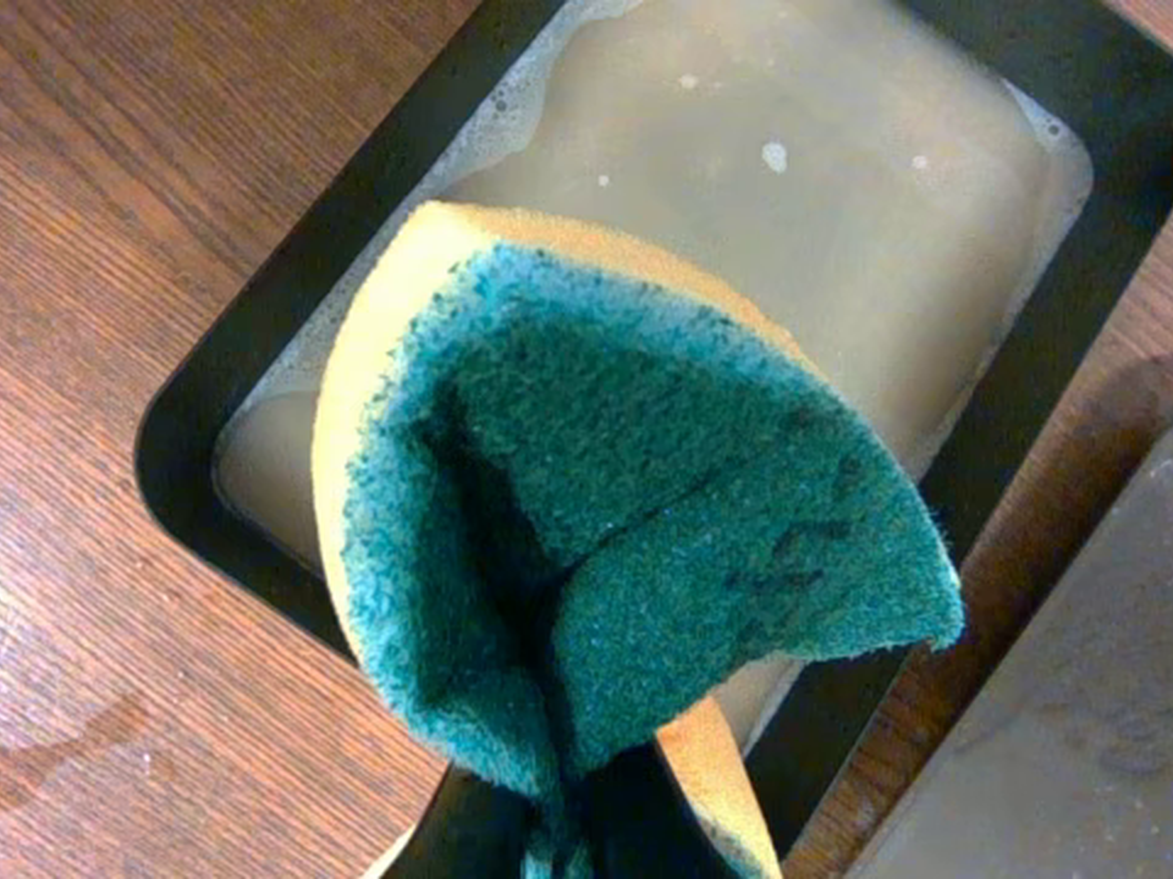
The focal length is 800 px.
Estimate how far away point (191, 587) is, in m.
0.220
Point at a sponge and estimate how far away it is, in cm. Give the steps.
Location: (621, 513)
Edge pixels: (338, 612), (804, 359)
Span in the image = √((804 − 338)² + (612 − 359)²) = 530 px
Actual span ≈ 4.6 cm
Distance = focal length × actual span ÷ span in the image = 800 × 4.6 ÷ 530 = 6.9 cm
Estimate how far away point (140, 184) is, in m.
0.232
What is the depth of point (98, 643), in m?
0.215
